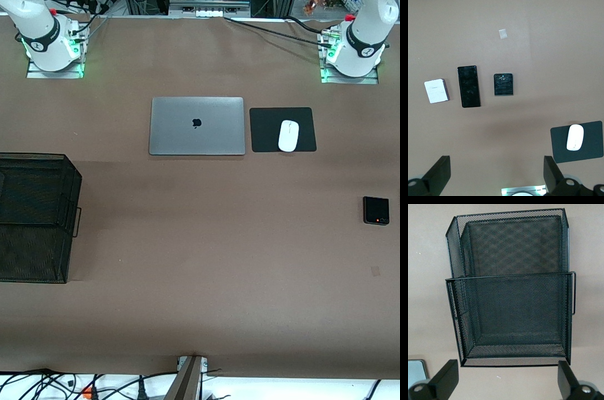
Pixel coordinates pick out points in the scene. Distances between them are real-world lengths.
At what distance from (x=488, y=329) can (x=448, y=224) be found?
31.2cm

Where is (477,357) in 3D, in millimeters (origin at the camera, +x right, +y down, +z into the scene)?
(-67, 131, 407)

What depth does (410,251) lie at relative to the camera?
1.656 feet

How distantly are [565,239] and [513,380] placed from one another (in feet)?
1.50

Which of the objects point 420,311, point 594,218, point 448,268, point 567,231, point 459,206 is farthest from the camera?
point 420,311

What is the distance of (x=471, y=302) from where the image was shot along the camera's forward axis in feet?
1.54

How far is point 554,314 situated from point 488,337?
206 millimetres

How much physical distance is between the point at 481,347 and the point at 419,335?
237mm

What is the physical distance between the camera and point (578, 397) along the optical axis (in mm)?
94

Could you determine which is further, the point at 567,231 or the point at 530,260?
the point at 530,260

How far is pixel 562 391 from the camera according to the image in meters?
0.13

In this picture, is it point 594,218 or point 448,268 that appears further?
point 448,268

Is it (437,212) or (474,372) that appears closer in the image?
(437,212)

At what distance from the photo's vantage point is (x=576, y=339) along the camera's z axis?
49.3 centimetres

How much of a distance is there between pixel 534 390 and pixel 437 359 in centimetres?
33.9

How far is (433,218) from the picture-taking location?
0.47m

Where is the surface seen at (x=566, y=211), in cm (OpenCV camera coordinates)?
(15.4, -23.0, 41.7)

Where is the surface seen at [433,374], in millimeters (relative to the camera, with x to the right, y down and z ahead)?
(-248, 248, 600)

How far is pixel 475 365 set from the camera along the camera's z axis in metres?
0.40

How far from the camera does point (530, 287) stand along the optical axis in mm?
469

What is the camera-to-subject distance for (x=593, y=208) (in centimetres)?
40.6

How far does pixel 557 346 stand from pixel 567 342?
68mm

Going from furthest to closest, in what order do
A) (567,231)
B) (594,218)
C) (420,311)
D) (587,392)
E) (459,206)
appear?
(420,311)
(459,206)
(594,218)
(567,231)
(587,392)
